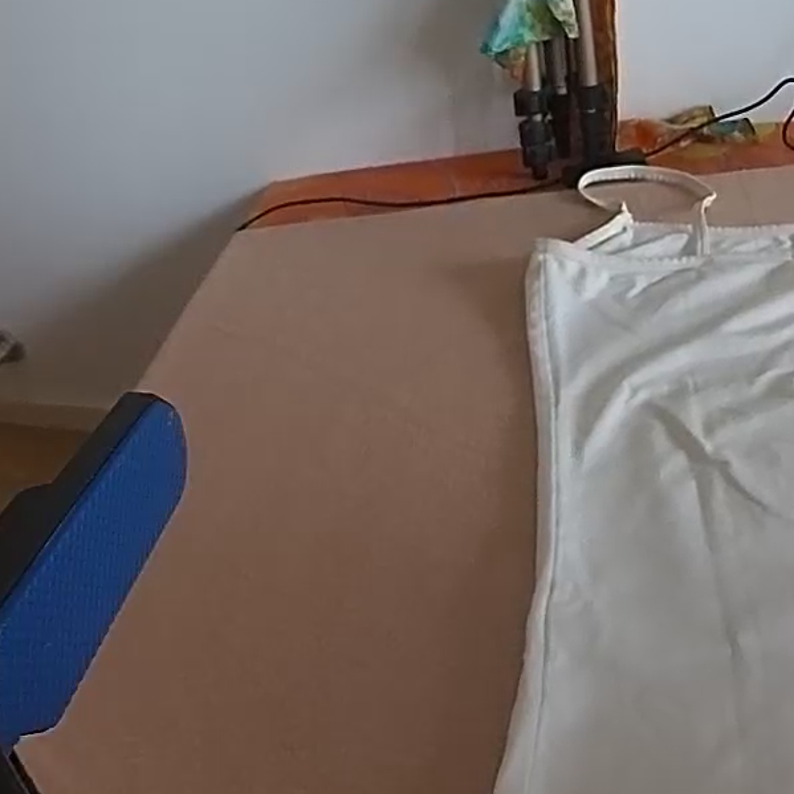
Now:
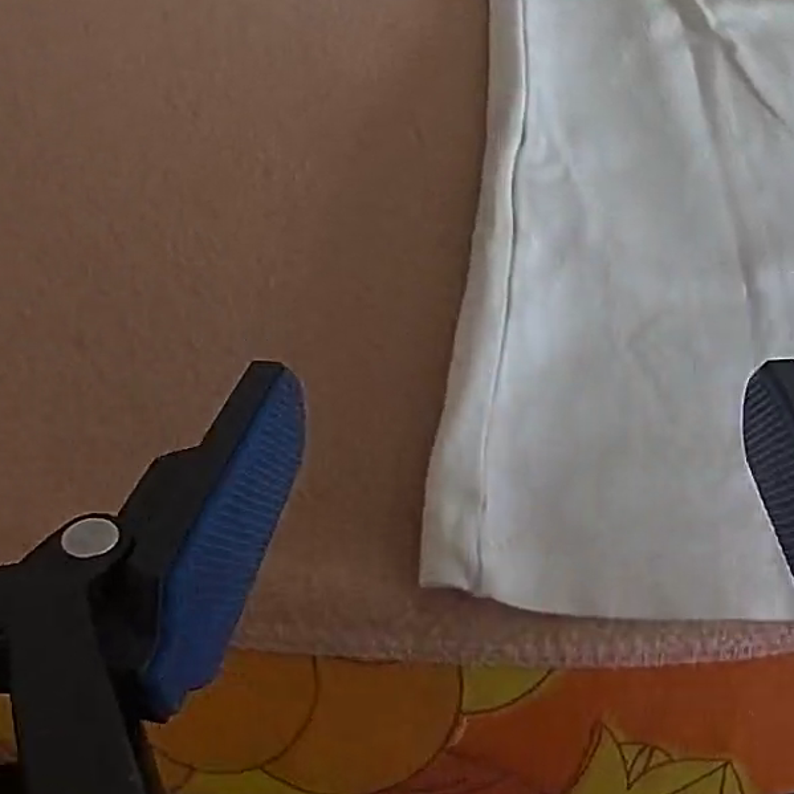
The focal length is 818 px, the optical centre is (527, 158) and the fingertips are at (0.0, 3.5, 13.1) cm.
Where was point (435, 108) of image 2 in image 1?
[500, 578]
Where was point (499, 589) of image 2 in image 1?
out of view
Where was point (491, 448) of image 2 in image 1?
[532, 779]
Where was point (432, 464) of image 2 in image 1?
[495, 790]
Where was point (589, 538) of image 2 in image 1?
out of view
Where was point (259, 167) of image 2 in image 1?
[386, 633]
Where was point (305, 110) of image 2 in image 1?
[415, 594]
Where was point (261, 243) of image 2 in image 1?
[393, 680]
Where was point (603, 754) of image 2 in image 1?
out of view
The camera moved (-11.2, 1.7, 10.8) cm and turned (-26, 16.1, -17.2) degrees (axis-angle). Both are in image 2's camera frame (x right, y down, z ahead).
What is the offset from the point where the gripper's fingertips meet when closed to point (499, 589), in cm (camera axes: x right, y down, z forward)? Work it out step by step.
Same point in image 1: out of view, so can't triangulate
Estimated depth ≈ 15.7 cm
Right of the camera ≈ -0.6 cm
Down from the camera ≈ 9.2 cm
Offset = (right, down, depth) − fingertips = (-0.6, 9.2, 15.7) − (0.0, 3.5, 13.1) = (-0.6, 5.7, 2.6) cm
Would the fingertips close on that exact spot? no
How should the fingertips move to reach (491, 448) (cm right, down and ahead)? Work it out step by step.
Same point in image 1: (532, 779)
Lens distortion: too large to triangulate
Estimated depth ≈ 17.9 cm
Right of the camera ≈ -0.8 cm
Down from the camera ≈ 6.6 cm
Offset = (right, down, depth) − fingertips = (-0.8, 6.6, 17.9) − (0.0, 3.5, 13.1) = (-0.8, 3.1, 4.8) cm
Would the fingertips close on that exact spot? no
